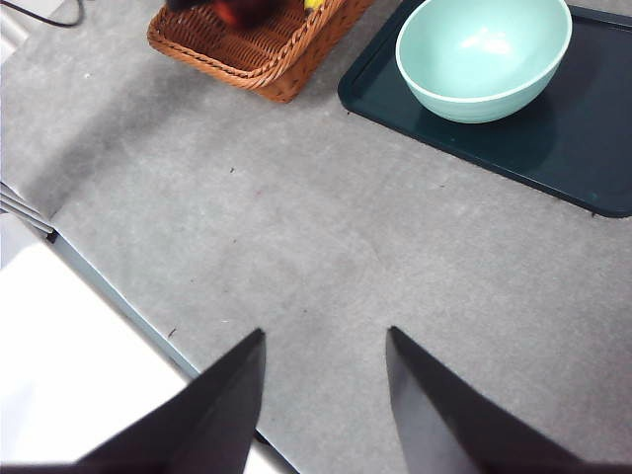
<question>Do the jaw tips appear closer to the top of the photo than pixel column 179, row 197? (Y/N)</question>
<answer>N.</answer>
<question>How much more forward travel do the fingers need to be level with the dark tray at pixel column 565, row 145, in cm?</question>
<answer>22.2 cm.</answer>
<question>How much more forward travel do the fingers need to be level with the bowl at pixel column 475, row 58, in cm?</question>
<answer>30.1 cm.</answer>
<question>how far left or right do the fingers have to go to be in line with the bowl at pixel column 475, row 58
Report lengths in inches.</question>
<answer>5.0 in to the right.</answer>
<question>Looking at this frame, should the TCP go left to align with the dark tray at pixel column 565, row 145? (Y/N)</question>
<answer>N.</answer>
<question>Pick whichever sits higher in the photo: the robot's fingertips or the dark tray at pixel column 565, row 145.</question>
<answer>The dark tray at pixel column 565, row 145.</answer>
